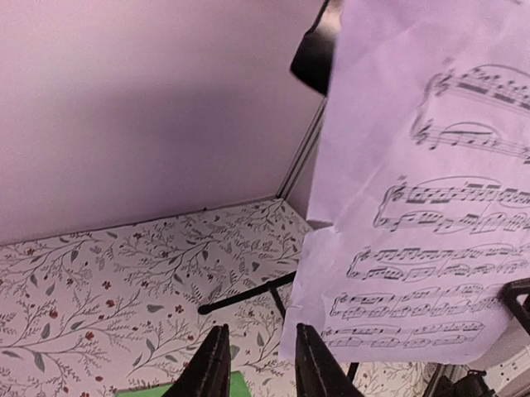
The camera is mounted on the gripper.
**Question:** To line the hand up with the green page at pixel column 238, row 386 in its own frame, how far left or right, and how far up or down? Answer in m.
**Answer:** Go 0.041m left and 0.366m down.

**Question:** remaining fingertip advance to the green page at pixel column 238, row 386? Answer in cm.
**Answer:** About 15.4cm, forward only.

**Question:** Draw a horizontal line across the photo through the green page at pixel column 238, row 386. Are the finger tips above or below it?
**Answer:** The finger tips appear above the green page at pixel column 238, row 386 in the photo.

